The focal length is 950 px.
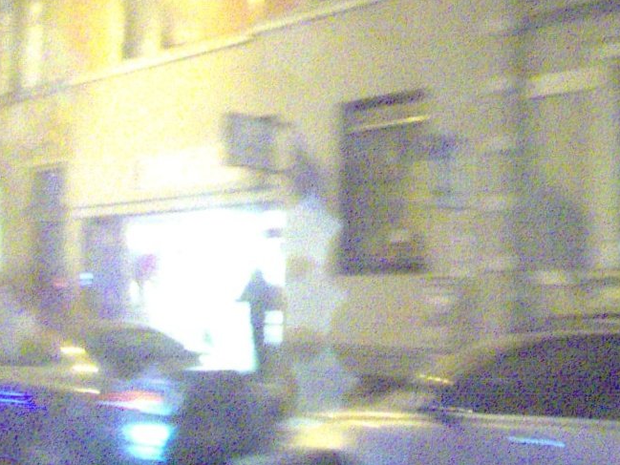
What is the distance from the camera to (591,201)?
9441 mm

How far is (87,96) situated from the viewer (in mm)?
16247

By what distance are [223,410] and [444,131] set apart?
392 cm

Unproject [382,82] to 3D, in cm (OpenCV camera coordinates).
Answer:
(87, -172, 1135)

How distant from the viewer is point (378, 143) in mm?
12361

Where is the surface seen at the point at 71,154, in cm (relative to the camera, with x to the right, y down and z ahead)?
(-401, -127, 1648)

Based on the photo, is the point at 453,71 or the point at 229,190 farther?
the point at 229,190

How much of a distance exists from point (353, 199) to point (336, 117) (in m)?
1.00

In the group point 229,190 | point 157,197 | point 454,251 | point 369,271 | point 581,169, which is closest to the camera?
point 581,169

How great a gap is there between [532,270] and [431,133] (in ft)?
8.41

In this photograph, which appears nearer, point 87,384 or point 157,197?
point 87,384

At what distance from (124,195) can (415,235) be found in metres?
5.49

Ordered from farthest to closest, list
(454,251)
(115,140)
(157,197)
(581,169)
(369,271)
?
(115,140), (157,197), (369,271), (454,251), (581,169)

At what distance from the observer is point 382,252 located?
11.8 meters

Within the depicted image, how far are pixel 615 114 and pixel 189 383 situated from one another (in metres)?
4.97

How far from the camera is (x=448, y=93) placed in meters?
10.6

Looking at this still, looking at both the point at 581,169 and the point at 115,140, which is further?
the point at 115,140

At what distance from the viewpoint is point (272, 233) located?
45.2ft

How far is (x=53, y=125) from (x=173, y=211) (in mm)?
3932

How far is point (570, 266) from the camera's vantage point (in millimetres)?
9591

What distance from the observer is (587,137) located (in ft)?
31.3

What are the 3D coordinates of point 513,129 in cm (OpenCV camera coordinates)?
(217, -106, 1005)

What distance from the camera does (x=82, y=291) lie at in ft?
52.7
